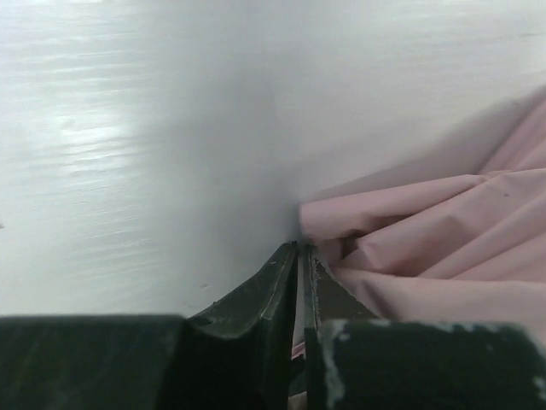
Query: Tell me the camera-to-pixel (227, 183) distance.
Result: 12.9 centimeters
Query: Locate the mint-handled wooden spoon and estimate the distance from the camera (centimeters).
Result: no mint-handled wooden spoon in this image
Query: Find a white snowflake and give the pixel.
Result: white snowflake not visible
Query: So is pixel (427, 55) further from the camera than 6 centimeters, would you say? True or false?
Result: true
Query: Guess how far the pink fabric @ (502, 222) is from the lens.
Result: 13.6 centimeters
